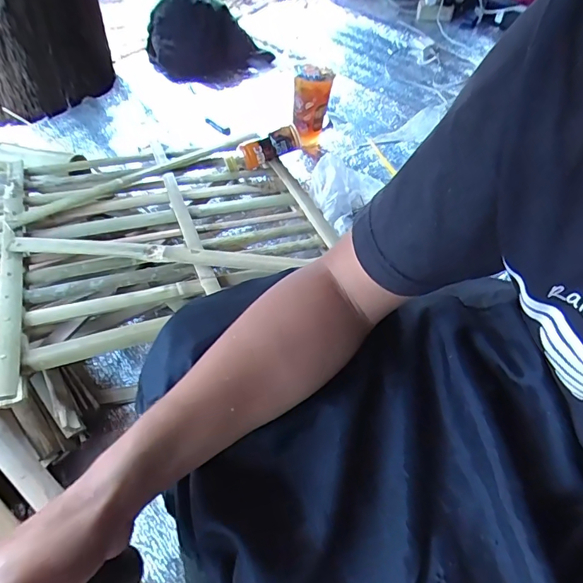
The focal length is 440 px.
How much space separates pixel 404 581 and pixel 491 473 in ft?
0.317

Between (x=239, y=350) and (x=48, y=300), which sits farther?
(x=48, y=300)

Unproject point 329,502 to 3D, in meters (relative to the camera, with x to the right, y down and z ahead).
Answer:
(0.028, 0.158, 0.330)

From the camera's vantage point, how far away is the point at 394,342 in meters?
0.396

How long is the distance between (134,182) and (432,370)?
23.57 inches

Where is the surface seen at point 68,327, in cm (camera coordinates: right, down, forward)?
(-28.1, 4.6, 55.5)

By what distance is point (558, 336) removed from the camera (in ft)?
0.963

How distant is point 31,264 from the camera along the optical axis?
61.1 centimetres

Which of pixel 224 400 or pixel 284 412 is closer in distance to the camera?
pixel 224 400

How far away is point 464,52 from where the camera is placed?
3.988 ft

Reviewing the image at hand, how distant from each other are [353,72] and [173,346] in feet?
3.515

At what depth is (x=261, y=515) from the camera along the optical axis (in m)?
0.321

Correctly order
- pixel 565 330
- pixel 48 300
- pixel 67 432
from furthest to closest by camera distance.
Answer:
pixel 48 300
pixel 67 432
pixel 565 330

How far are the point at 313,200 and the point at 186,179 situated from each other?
234mm

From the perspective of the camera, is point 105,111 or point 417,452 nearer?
point 417,452

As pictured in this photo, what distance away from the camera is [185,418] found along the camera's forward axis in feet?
0.947

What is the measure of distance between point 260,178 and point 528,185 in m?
0.642

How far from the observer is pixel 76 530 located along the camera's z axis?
0.784ft

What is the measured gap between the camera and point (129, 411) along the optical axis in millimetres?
576

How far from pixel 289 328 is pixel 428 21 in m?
1.384

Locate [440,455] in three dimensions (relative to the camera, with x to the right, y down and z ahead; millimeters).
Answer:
(120, 131, 353)

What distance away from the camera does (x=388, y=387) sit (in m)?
0.378

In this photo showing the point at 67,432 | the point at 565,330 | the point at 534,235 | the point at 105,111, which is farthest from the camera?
the point at 105,111
